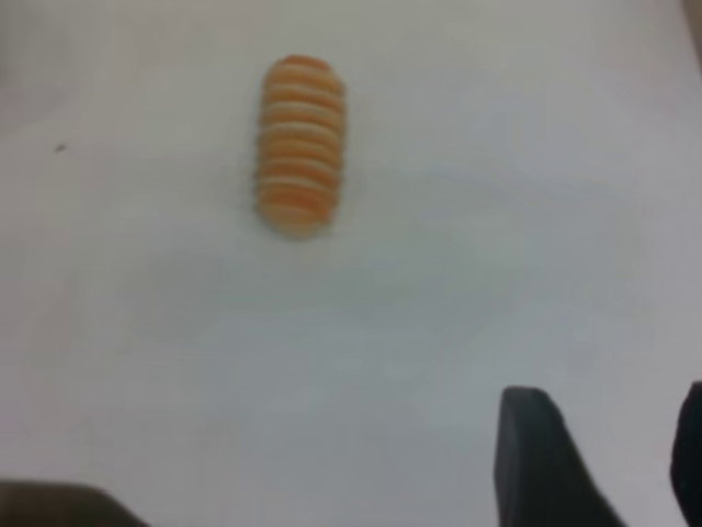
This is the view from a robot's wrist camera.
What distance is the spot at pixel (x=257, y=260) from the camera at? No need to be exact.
0.47 m
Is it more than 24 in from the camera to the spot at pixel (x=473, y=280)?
no
